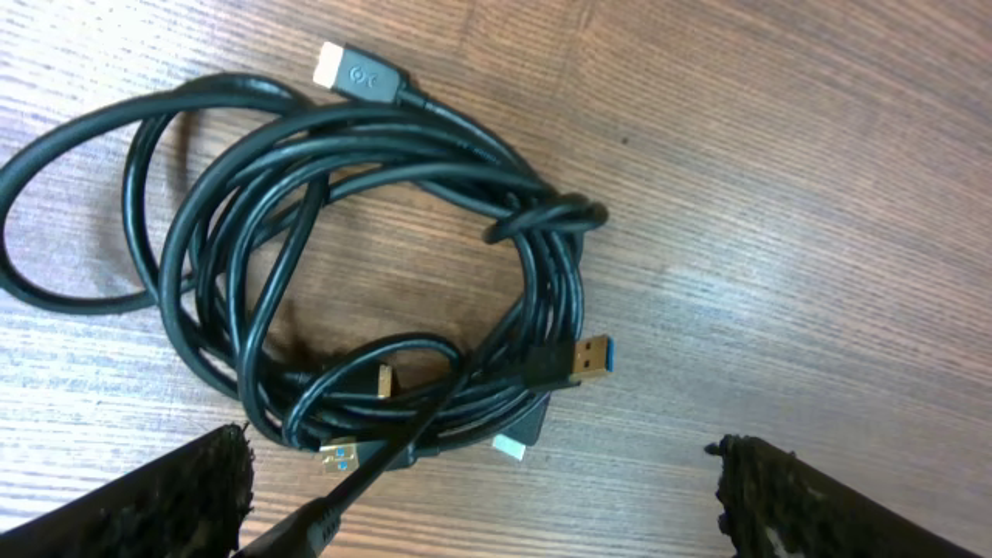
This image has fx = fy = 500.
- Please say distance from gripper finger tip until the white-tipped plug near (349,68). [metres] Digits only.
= 0.125
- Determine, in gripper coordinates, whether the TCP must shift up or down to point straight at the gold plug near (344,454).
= down
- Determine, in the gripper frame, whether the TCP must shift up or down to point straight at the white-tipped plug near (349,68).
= up
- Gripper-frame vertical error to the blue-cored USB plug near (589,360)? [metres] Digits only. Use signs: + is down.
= 0.021
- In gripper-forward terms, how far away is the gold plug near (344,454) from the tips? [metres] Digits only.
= 0.061
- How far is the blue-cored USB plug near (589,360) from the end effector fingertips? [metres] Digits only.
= 0.072
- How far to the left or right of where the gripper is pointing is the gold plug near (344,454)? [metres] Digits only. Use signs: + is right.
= -0.053
